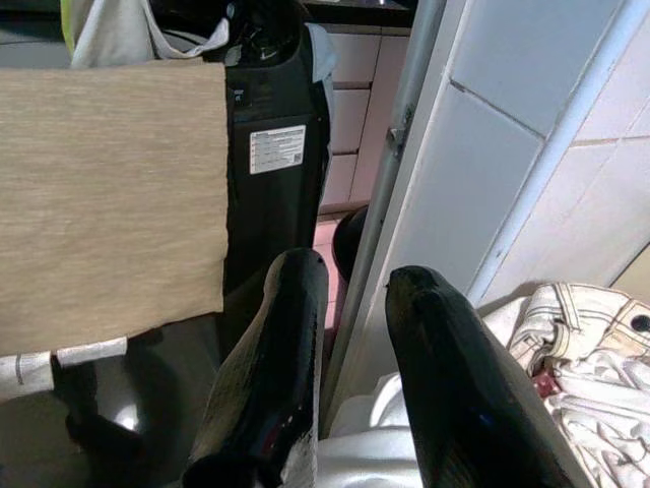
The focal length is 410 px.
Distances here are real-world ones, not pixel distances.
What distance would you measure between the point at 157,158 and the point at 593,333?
36.3 cm

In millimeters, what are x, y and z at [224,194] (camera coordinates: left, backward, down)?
(95, -393, -42)

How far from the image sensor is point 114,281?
390mm

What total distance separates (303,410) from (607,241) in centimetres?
39.5

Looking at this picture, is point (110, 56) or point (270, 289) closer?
point (270, 289)

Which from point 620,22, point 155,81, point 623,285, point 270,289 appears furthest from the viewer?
point 623,285

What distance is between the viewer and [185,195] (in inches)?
14.74

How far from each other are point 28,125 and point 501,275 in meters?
0.380

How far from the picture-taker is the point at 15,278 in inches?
13.89

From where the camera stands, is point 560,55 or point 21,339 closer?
point 560,55

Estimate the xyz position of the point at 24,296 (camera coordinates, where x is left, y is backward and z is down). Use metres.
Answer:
(0.267, -0.365, 0.051)

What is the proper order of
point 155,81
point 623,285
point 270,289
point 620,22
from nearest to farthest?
point 270,289, point 620,22, point 155,81, point 623,285

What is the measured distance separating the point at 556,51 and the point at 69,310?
450mm

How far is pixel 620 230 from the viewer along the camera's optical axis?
0.356 metres

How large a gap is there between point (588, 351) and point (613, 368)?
1.8 centimetres

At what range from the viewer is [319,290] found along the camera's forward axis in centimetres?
8.5

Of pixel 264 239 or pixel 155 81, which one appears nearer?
pixel 155 81

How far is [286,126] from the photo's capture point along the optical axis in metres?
0.394

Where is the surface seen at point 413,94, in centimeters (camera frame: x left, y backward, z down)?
(-8.1, -37.4, -13.2)

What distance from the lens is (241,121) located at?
0.366 meters

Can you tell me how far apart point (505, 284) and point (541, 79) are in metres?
0.163

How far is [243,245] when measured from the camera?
0.441 meters

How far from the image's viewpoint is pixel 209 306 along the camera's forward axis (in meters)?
0.455
